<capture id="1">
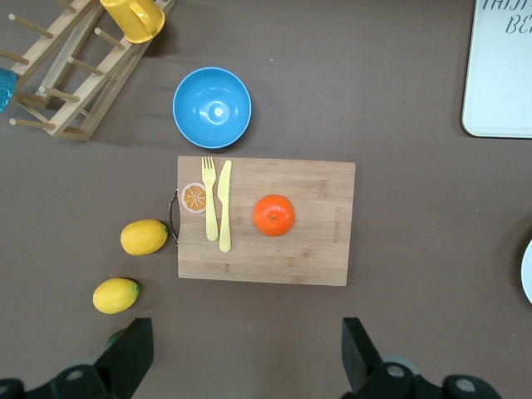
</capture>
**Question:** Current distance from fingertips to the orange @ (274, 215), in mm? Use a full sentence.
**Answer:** The gap from the gripper tips to the orange @ (274, 215) is around 389 mm.

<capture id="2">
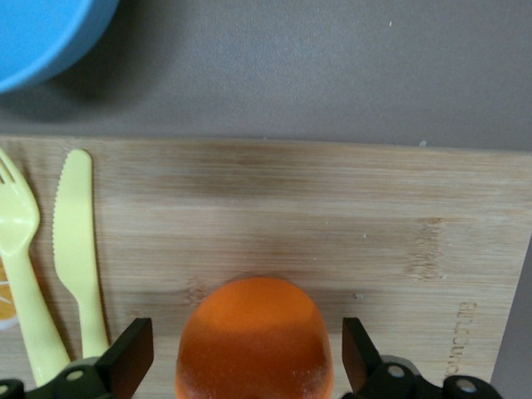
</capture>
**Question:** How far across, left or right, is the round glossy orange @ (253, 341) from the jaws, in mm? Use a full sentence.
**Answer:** The left/right gap between the gripper fingers and the round glossy orange @ (253, 341) measures 4 mm right.

